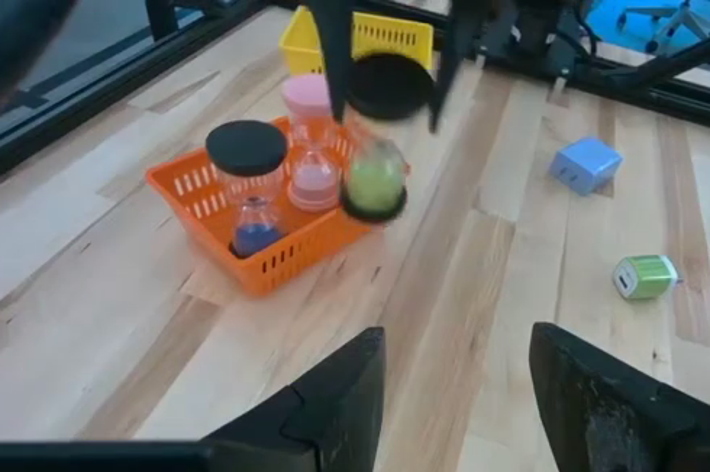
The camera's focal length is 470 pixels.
A vertical line sweeps across the photo from left to right. Which does it reach last, the small blue block at column 586, row 161 or the pink cap at column 306, row 94? -> the small blue block
Supposing the image were spun a quarter turn twice, would the pink cap at column 306, row 94 lie to the left or right of the small blue block at column 586, row 161? -> right
